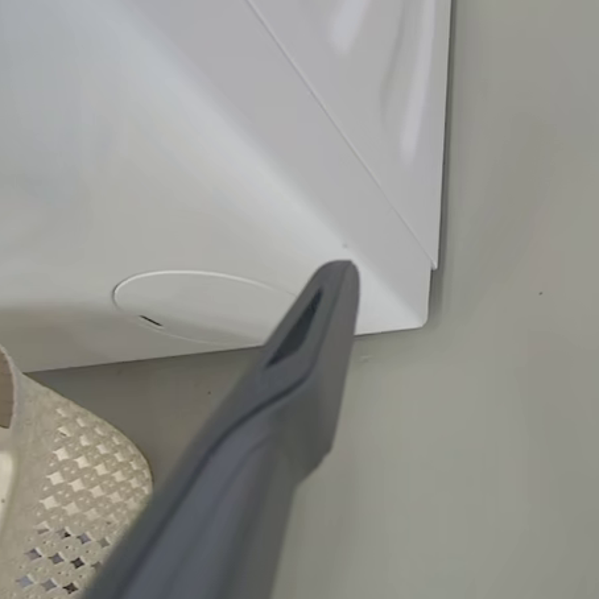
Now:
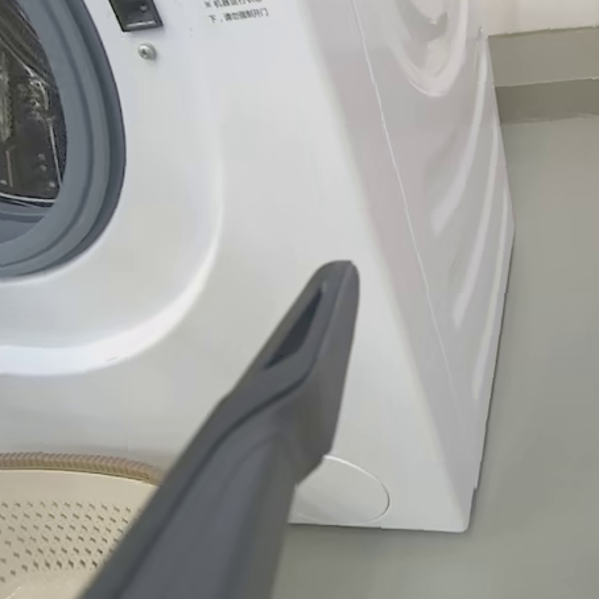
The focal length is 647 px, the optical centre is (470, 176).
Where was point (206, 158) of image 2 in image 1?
out of view
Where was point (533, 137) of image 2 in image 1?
out of view
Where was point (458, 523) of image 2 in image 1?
[412, 319]
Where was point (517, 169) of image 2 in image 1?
out of view
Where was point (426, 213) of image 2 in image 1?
out of view
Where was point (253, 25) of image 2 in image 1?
out of view
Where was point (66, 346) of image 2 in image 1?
out of view
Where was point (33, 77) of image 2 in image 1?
out of view
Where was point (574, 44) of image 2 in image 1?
out of view
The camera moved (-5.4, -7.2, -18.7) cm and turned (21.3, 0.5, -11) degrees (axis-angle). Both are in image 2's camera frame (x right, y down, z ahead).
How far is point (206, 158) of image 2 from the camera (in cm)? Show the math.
Match in image 1: out of view, so can't triangulate
Depth: about 34.4 cm
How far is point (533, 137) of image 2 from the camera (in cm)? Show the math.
Match in image 1: out of view, so can't triangulate
Depth: about 106.7 cm
